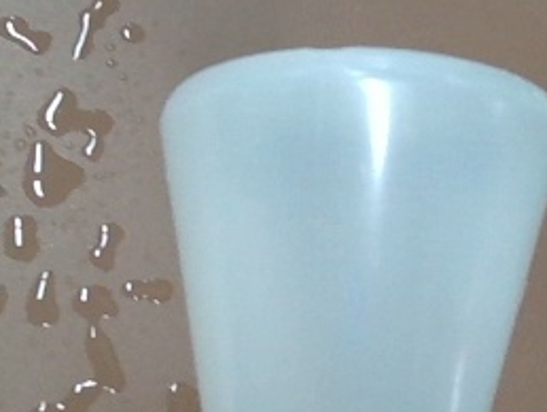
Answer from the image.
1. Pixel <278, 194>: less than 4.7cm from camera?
No
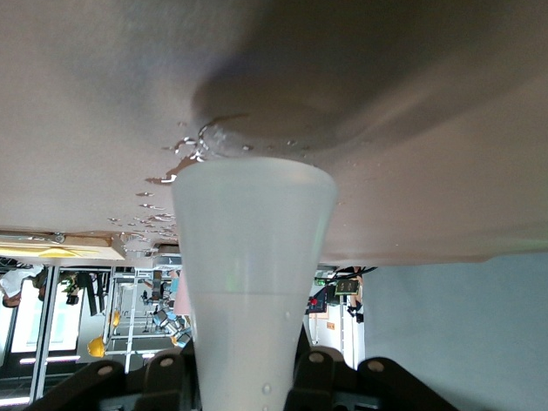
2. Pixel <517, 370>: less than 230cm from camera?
Yes
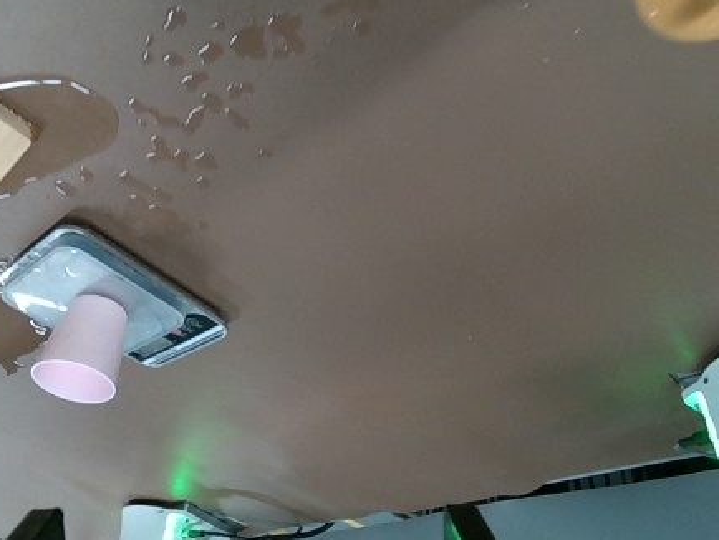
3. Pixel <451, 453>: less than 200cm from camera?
Yes
